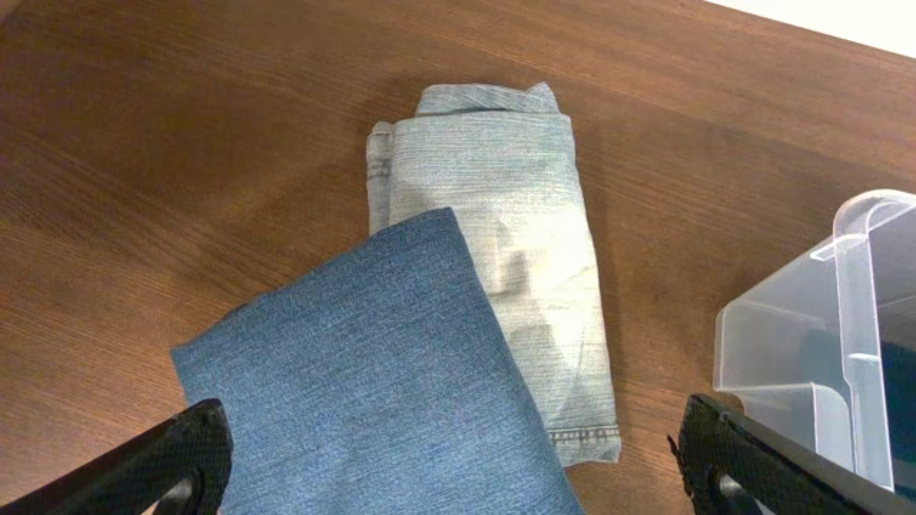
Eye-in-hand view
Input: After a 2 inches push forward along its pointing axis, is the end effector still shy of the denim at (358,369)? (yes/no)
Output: Yes
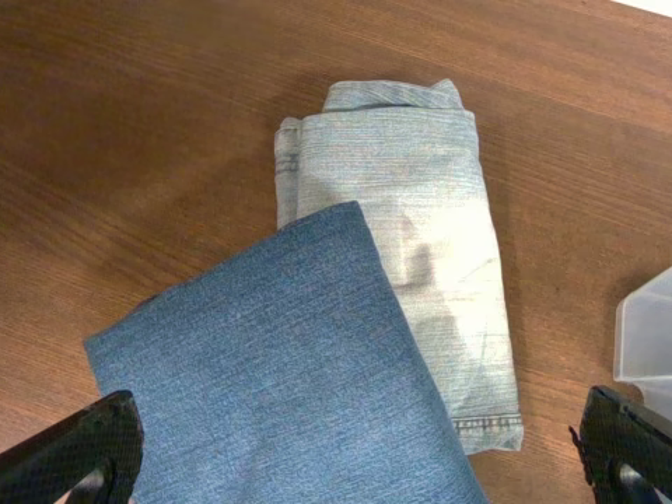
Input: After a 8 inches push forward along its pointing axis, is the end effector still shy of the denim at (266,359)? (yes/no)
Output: No
